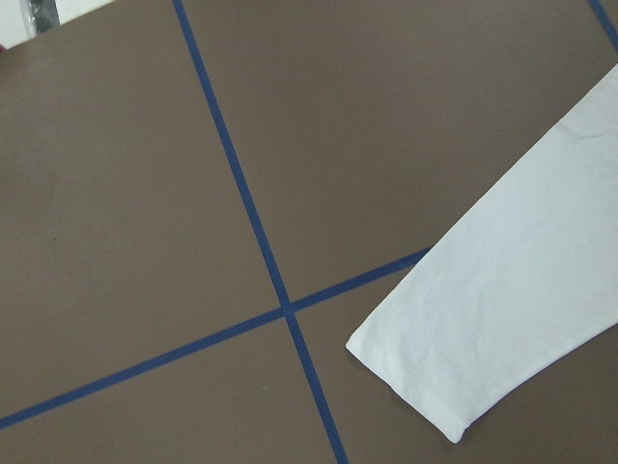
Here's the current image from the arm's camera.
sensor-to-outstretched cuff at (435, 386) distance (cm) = 42
